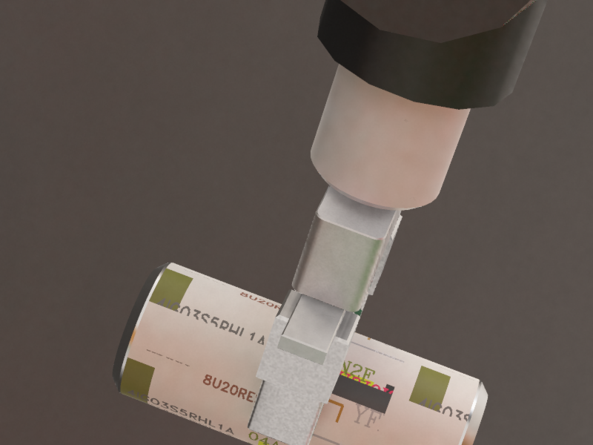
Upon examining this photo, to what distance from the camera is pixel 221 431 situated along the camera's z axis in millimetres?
690

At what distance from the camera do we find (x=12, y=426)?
0.77 m

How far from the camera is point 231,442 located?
911 mm

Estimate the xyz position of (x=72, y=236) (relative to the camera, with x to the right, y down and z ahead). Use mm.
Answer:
(-93, 6, 766)

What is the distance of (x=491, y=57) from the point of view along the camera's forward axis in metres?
0.59

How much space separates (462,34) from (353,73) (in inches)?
2.08

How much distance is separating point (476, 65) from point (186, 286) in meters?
0.15

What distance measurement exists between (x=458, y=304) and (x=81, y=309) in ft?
1.08

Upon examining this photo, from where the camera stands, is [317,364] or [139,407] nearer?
[317,364]

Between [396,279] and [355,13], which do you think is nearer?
[355,13]

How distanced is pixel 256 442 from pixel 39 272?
5.13 inches

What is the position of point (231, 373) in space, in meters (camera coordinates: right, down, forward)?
(-0.024, 0.055, 0.671)

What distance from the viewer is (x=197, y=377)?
26.50 inches

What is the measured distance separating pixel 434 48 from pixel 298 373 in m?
0.13

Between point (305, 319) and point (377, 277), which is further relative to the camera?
point (377, 277)

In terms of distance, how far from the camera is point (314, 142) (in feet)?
2.10

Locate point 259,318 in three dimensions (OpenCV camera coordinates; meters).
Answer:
(-0.014, 0.035, 0.680)

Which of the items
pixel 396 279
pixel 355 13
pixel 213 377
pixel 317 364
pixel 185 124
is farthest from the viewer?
pixel 396 279

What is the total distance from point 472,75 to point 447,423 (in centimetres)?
14.2

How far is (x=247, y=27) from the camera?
819mm

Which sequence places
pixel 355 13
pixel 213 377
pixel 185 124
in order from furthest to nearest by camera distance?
pixel 185 124, pixel 213 377, pixel 355 13

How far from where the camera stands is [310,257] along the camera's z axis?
0.62 m

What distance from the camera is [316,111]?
2.898ft
